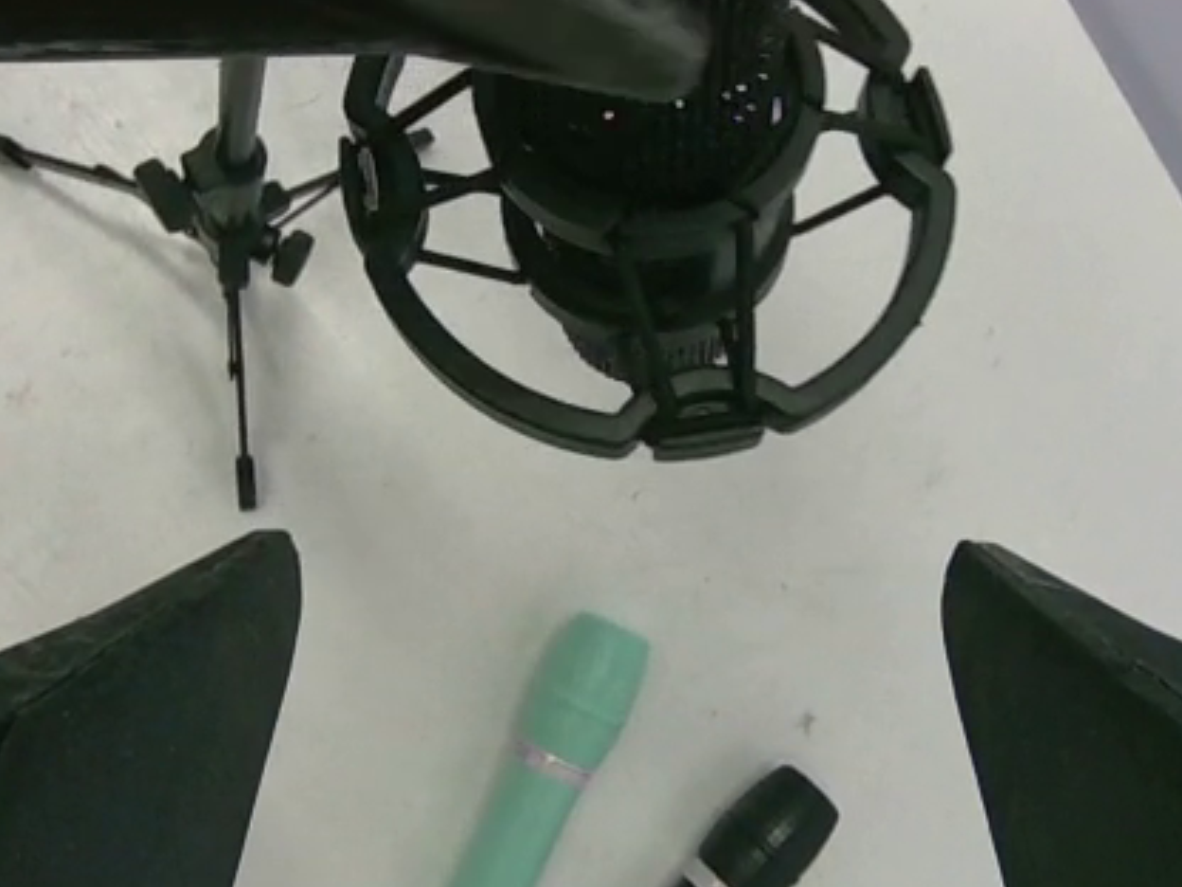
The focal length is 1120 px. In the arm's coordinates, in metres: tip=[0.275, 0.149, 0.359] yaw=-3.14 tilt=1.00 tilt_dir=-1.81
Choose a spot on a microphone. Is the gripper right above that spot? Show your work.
Microphone: at (757, 851)
Where the gripper would land: (340, 530)
Error right in the image ≈ 0.182 m
Error up in the image ≈ -0.143 m
Image right, in the arm's axes = (cos(yaw), sin(yaw)) = (cos(-3.14), sin(-3.14)) = (-1.000, -0.002)
Image up, in the arm's axes = (-sin(yaw), cos(yaw)) = (0.002, -1.000)
Move = error right × image right + error up × image up = 0.182 × (-1.000, -0.002) + (-0.143) × (0.002, -1.000) = (-0.182, 0.143) m
New position = tip + move = (0.275, 0.149) + (-0.182, 0.143) = (0.093, 0.292) m
Length of the move = √((-0.182)² + 0.143²) = 0.231 m
Lined up (within 0.02 m)? 0.231 ≥ 0.02, so no
